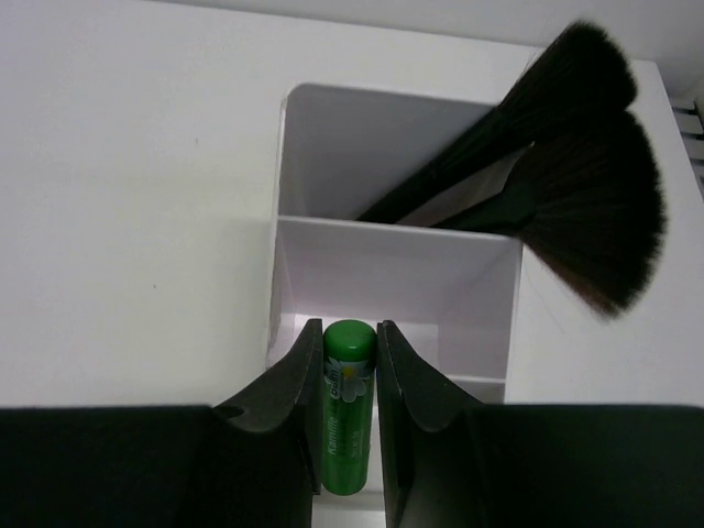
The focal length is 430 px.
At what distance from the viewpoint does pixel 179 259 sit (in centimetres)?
26.9

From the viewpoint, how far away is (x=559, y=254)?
0.483 feet

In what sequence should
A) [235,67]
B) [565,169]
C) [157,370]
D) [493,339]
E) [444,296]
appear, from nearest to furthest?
1. [565,169]
2. [493,339]
3. [444,296]
4. [157,370]
5. [235,67]

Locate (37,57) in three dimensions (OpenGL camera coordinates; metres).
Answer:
(-0.243, 0.160, -0.323)

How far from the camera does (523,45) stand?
15.06 inches

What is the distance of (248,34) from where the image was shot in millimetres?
355

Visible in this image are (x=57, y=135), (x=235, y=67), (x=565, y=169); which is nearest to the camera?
(x=565, y=169)

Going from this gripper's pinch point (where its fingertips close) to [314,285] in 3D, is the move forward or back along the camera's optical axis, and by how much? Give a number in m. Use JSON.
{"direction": "forward", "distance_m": 0.066}

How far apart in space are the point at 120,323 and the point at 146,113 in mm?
159

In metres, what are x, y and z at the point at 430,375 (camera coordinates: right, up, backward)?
(0.016, -0.024, -0.096)

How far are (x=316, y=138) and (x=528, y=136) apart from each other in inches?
3.30

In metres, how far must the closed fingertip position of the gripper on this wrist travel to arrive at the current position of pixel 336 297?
0.08

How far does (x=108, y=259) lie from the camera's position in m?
0.26

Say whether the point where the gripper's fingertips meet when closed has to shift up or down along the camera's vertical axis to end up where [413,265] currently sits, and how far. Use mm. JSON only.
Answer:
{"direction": "up", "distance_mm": 23}

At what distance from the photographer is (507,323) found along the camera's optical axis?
168 mm

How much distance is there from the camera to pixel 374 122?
6.86 inches

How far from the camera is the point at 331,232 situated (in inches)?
6.51

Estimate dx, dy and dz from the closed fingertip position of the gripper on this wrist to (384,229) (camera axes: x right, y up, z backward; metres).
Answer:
(0.012, 0.037, -0.014)

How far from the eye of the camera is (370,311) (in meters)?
0.25

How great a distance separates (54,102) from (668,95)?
529mm

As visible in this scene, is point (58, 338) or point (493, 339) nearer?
point (493, 339)

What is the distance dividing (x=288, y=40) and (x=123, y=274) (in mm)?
231

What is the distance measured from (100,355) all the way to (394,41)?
326 millimetres

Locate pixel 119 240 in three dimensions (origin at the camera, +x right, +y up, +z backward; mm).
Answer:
(-151, 18, -270)

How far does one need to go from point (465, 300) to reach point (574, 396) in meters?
0.11

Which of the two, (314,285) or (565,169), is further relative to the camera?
(314,285)
